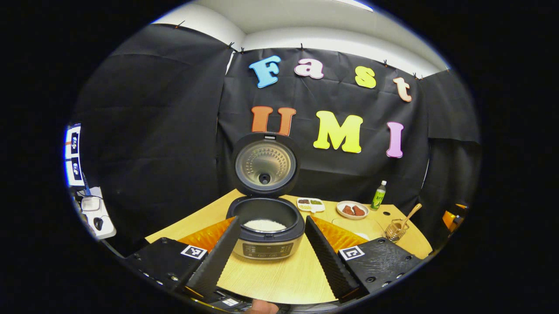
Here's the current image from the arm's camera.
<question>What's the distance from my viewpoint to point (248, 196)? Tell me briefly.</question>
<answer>Somewhere near 45.2 cm.</answer>
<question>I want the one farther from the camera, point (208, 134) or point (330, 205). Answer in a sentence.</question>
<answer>Point (208, 134) is more distant.</answer>
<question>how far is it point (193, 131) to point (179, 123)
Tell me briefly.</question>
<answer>Somewhere around 12.3 cm.</answer>
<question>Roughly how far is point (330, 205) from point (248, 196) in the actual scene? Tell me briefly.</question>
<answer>~53.1 cm</answer>
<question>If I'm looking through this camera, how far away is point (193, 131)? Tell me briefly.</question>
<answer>Roughly 77.4 cm from the viewpoint.</answer>
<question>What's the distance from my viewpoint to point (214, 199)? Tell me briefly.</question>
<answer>Estimated at 100.4 cm.</answer>
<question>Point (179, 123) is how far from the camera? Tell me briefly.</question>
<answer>Close to 67.0 cm.</answer>
